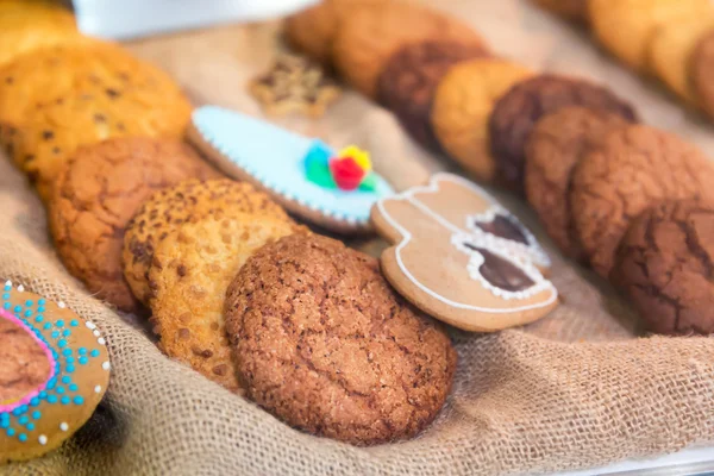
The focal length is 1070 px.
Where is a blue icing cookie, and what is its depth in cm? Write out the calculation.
Position in the image: (282, 168)
Edges: (194, 118), (368, 215)
Span in the image = sqrt((368 - 194)^2 + (215 - 118)^2) = 199 px
Physical span: about 8.2 cm
Depth = focal length * physical span / span in the image = 1070 * 8.2 / 199 = 44.1 cm
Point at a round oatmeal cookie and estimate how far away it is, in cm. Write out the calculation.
Position in the image: (336, 344)
Edges: (238, 273), (433, 415)
Span in the image = sqrt((433 - 238)^2 + (415 - 273)^2) = 241 px
Physical span: about 8.2 cm
Depth = focal length * physical span / span in the image = 1070 * 8.2 / 241 = 36.4 cm
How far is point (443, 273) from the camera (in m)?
0.390
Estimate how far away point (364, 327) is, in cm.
37.1
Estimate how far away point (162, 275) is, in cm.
37.8
